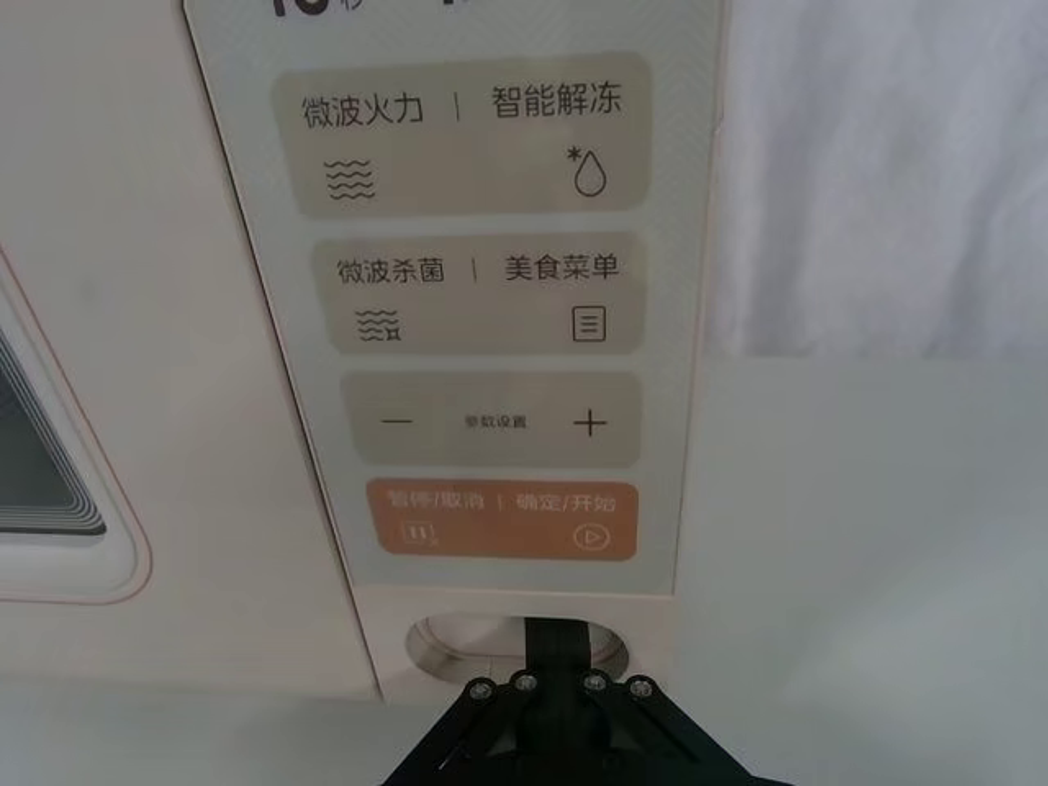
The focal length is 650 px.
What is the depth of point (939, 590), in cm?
22.5
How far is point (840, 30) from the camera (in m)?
0.34
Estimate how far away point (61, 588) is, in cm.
17.4
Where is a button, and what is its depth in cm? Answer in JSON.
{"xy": [490, 642], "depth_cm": 17.3}
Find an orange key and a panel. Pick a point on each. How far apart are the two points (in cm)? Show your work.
Orange key: pixel (487, 521), depth ≈ 14.0 cm
Panel: pixel (475, 310), depth ≈ 11.4 cm
Offset in the image plane ≈ 4.2 cm
Depth offset = 14.0 − 11.4 = 2.6 cm
Distance = √(offset in the image plane² + depth offset²) = √(4.2² + 2.6²) = 4.9 cm
